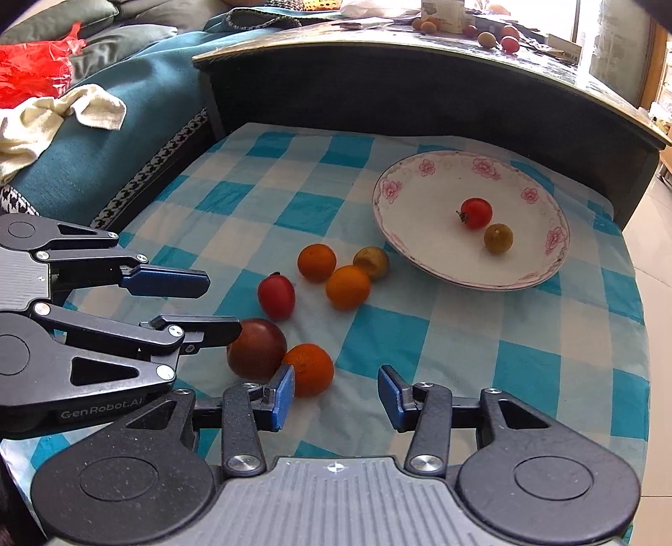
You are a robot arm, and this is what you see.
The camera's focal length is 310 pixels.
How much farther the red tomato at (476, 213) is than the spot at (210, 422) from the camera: 162 mm.
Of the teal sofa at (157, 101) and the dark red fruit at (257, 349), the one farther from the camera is the teal sofa.
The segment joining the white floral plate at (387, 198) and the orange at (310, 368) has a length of 169 mm.
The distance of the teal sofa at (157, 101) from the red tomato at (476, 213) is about 440 mm.
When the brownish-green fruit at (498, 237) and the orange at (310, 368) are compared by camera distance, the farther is the brownish-green fruit.
